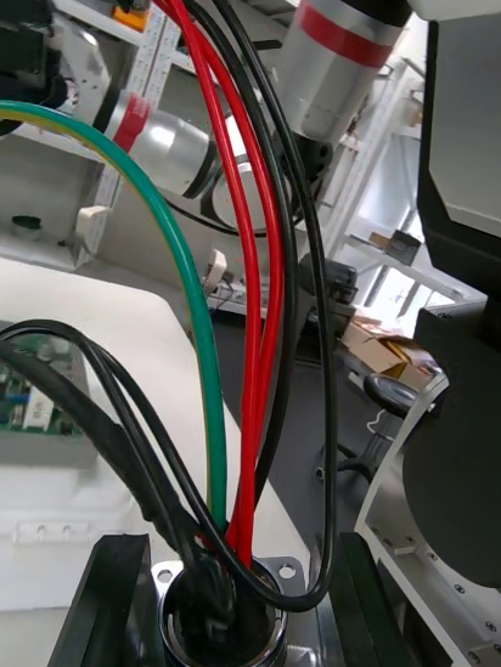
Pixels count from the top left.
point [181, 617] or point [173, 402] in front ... Point [181, 617].
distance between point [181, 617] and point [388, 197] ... 134.6 in.
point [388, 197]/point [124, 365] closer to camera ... Point [124, 365].
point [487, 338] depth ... 10.8 in.
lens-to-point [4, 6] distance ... 10.0 in.
